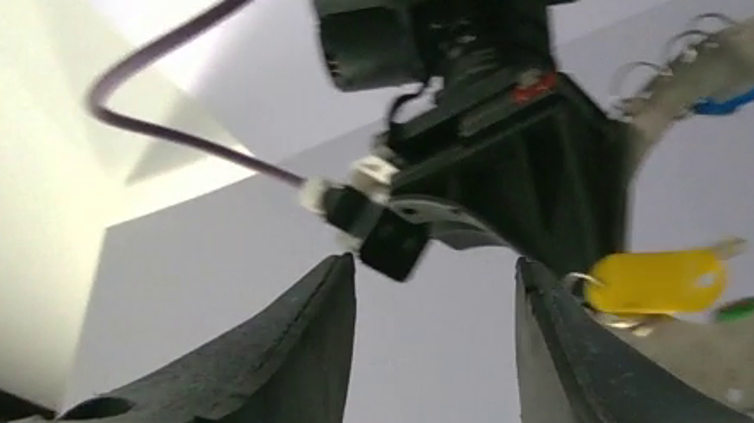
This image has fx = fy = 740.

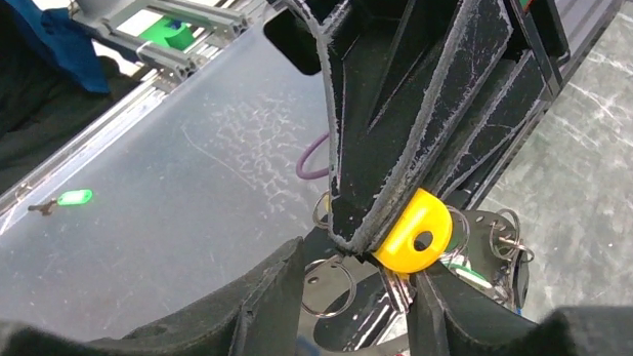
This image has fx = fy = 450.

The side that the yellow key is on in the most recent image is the right.
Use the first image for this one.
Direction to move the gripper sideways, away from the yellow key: left.
